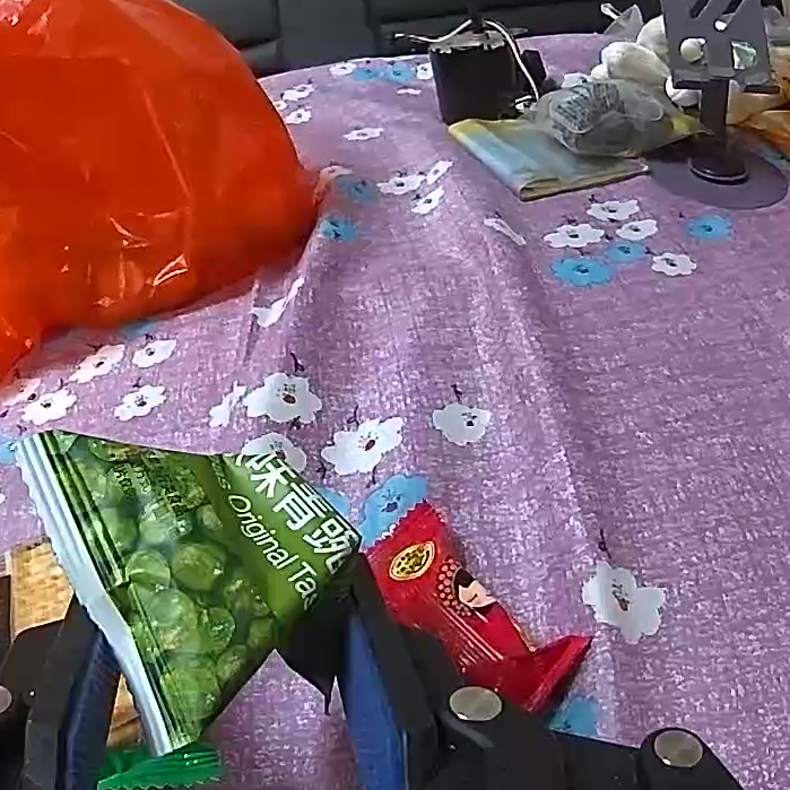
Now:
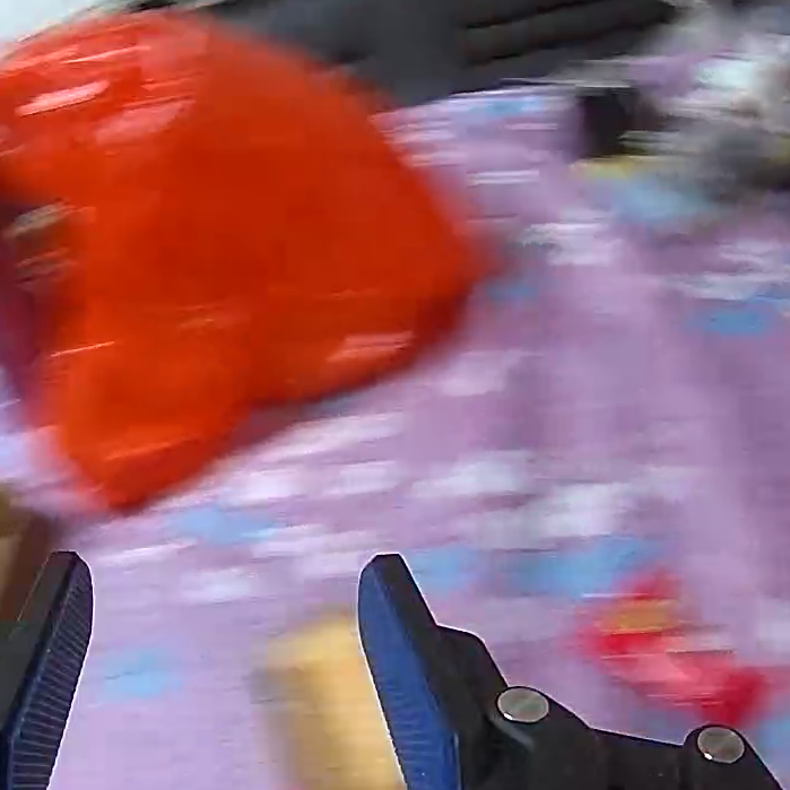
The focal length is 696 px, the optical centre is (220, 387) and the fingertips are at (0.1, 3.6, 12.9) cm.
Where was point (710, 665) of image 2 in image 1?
[491, 626]
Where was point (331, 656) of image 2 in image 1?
[40, 571]
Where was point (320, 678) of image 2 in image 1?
[17, 595]
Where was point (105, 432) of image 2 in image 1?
out of view
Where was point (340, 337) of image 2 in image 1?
[155, 260]
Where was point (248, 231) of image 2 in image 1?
[59, 142]
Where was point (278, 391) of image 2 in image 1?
[87, 312]
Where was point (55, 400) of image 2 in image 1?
out of view
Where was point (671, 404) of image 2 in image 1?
[487, 344]
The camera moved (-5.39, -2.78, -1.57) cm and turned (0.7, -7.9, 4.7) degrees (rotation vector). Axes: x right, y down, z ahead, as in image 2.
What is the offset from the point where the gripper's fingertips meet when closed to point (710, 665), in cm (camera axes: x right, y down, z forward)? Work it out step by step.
Match in image 1: (491, 626)
Lens distortion: too large to triangulate
Estimated depth ≈ 15.6 cm
Right of the camera ≈ 14.5 cm
Down from the camera ≈ 8.2 cm
Offset = (right, down, depth) - fingertips = (14.5, 8.2, 15.6) - (0.1, 3.6, 12.9) = (14.4, 4.6, 2.7) cm
Between the fingers? no
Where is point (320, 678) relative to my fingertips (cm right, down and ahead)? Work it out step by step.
Match in image 1: (17, 595)
Lens distortion: too large to triangulate
Estimated depth ≈ 19.7 cm
Right of the camera ≈ 3.0 cm
Down from the camera ≈ 8.8 cm
Offset = (right, down, depth) - fingertips = (3.0, 8.8, 19.7) - (0.1, 3.6, 12.9) = (2.9, 5.2, 6.8) cm
Between the fingers? no
